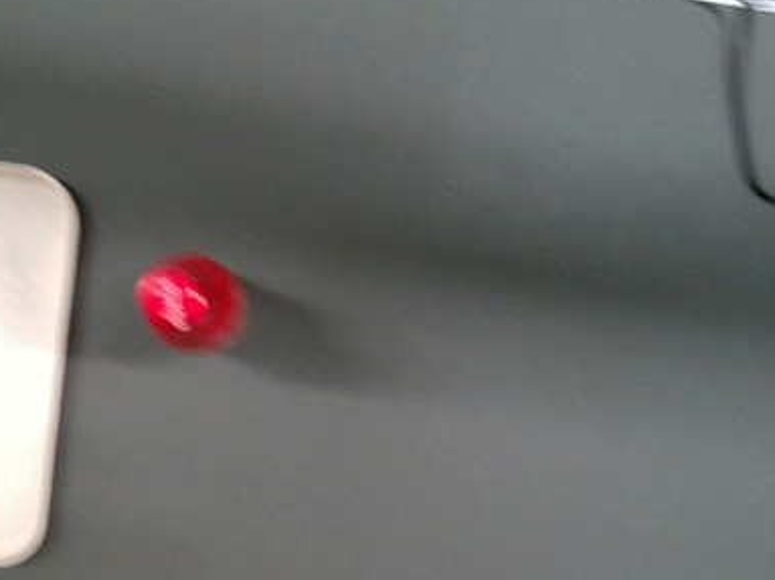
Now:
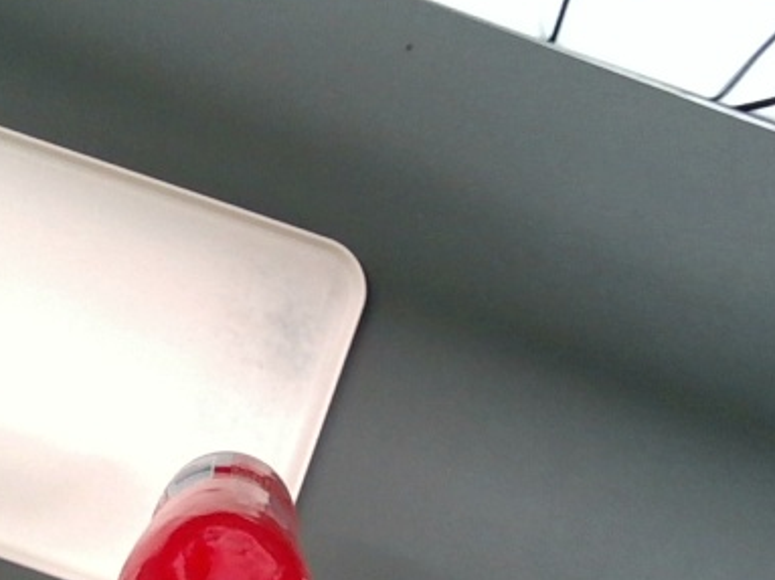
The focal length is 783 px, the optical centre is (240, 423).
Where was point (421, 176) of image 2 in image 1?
[113, 84]
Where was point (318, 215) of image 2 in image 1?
[20, 145]
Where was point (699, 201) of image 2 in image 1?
[400, 50]
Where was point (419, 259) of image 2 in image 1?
[128, 169]
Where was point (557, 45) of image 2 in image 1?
out of view
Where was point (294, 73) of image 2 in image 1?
out of view
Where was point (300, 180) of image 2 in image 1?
out of view
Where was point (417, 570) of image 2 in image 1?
[190, 475]
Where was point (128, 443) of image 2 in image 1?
out of view
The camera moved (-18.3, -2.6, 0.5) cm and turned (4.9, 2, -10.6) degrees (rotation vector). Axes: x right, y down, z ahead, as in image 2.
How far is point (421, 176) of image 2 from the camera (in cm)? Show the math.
In image 1: (113, 84)
Lens distortion: small
With the camera's turn undone = (113, 84) rotated by (-4.9, -2, 10.6) degrees = (146, 140)
Shift in x = 146 - 421 = -275 px
Pixels from centre = 146 - 240 = -94 px
Depth = (focal length * move right - pixels from centre * move ahead) / shift = (783 * (-18.3) - (-94) * 0.5) / (-275) = (-14328.9 - (-47)) / (-275) = -14281.9 / (-275) = 51.9 cm
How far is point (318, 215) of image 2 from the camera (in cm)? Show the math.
In image 1: (20, 145)
Lens distortion: small
With the camera's turn undone = (20, 145) rotated by (-4.9, -2, 10.6) degrees = (45, 179)
Shift in x = 45 - 318 = -273 px
Pixels from centre = 45 - 240 = -195 px
Depth = (focal length * move right - pixels from centre * move ahead) / shift = (783 * (-18.3) - (-195) * 0.5) / (-273) = (-14328.9 - (-97.5)) / (-273) = -14231.4 / (-273) = 52.1 cm
